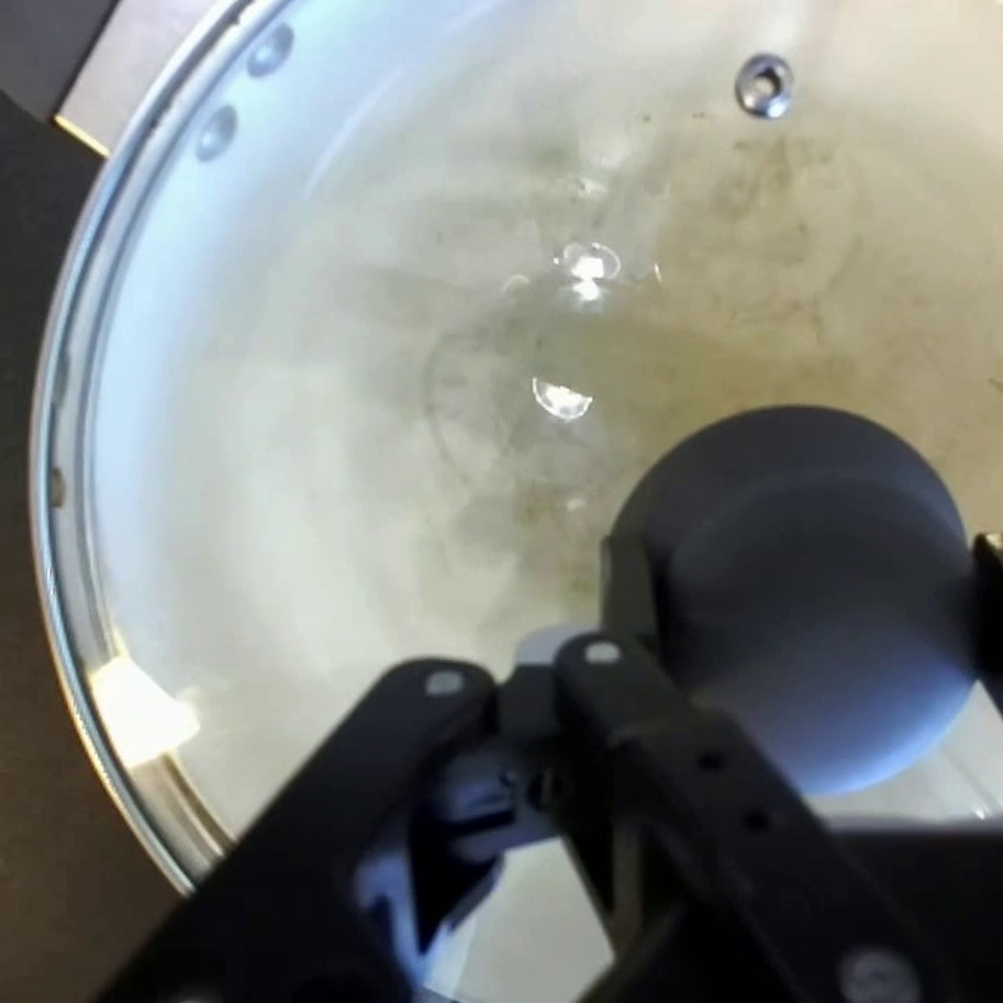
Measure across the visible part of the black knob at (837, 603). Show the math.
Real size ~ 6.1 cm
Edge pixels: (663, 458), (960, 706)
Size in the image = sqrt((960 - 663)**2 + (706 - 458)**2) = 387 px
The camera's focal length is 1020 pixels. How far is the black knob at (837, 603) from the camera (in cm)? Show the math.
Depth = focal length * real size / size in the image = 1020 * 6.1 / 387 = 16.1 cm
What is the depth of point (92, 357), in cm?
20.0
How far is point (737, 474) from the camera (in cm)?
15.9
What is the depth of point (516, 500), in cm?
27.0
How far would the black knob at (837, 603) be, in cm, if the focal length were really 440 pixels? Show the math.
Depth = focal length * real size / size in the image = 440 * 6.1 / 387 = 6.9 cm
